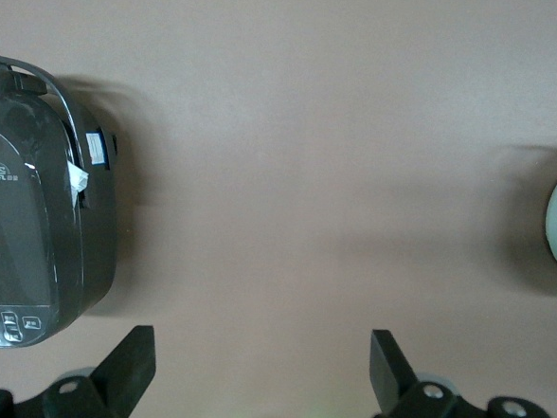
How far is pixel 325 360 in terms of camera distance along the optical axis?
668 millimetres

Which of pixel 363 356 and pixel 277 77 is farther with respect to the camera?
pixel 363 356

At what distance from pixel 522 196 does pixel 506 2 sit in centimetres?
29.8

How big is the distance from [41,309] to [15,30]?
451 millimetres

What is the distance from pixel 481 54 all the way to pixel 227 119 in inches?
16.02

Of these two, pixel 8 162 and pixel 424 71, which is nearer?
pixel 8 162

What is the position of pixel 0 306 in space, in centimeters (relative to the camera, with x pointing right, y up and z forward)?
(-35.8, -12.6, 47.7)

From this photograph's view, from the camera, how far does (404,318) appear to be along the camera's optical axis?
641 millimetres

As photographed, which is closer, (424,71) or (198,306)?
(424,71)

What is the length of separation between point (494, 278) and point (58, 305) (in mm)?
669

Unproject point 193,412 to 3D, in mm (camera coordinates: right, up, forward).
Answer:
(-165, -396, 711)

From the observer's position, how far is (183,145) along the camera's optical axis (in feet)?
2.014

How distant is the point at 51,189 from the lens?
0.452 meters

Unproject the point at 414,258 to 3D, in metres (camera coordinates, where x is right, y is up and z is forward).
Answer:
(0.232, -0.084, 0.620)

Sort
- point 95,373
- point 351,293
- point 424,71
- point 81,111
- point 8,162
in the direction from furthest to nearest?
1. point 351,293
2. point 424,71
3. point 81,111
4. point 8,162
5. point 95,373

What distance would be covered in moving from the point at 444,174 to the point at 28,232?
1.959 feet

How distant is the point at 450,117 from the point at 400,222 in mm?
185

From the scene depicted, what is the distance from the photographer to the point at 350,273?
2.077 ft

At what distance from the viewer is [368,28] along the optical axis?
558mm

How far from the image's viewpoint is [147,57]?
0.591 m

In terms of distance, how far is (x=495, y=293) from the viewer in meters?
0.620

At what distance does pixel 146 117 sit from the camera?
0.610 metres

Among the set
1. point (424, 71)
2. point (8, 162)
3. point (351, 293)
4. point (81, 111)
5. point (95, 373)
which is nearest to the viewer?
point (95, 373)
